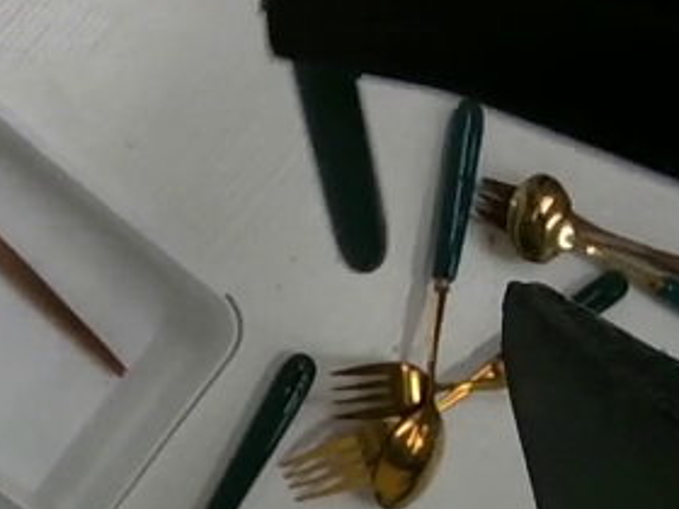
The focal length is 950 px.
- Report the depth value at point (x=609, y=287).
Options: 8.7 inches | 18.4 inches
- 18.4 inches
- Report the depth value at point (x=86, y=294).
Options: 23.5 inches | 14.6 inches | 37.7 inches
- 14.6 inches
- Report the depth value at point (x=248, y=442).
Options: 7.5 inches | 32.3 inches | 15.6 inches
- 15.6 inches
- Report the depth value at point (x=318, y=236).
Options: 16.3 inches | 30.3 inches
- 16.3 inches
- Report the depth value at point (x=408, y=469).
Options: 24.2 inches | 11.3 inches | 16.6 inches | 35.4 inches
- 16.6 inches
